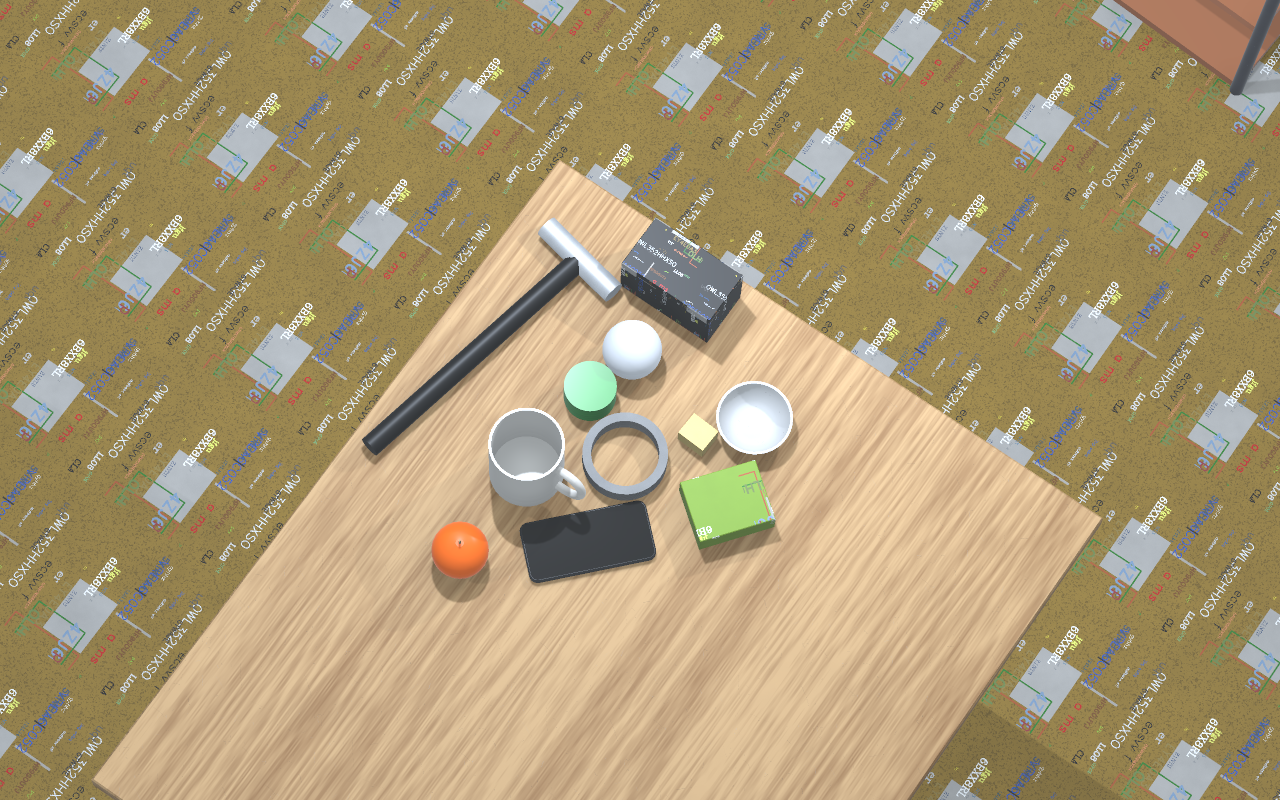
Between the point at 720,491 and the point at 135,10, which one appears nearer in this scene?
the point at 720,491

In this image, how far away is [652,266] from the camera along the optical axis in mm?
4805

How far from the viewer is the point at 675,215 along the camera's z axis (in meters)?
5.67

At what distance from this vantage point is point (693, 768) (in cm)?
470.7

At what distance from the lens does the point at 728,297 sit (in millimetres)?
4804

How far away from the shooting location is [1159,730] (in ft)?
17.94

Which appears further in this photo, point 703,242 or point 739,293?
point 703,242

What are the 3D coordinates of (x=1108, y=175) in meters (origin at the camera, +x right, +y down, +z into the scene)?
(0.620, -0.297, 5.700)

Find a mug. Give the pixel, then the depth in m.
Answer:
(529, 459), 4.807 m

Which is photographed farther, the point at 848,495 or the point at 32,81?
the point at 32,81

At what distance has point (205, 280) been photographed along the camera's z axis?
562.2cm

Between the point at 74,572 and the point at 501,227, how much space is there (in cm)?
71.8

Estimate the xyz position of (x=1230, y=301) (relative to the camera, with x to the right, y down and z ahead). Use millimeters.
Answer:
(774, -129, 5650)

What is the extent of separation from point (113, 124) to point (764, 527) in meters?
1.33

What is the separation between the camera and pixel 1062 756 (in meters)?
5.46

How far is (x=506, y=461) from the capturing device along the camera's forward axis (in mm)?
4806

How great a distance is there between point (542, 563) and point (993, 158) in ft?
3.96

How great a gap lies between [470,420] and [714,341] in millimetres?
290
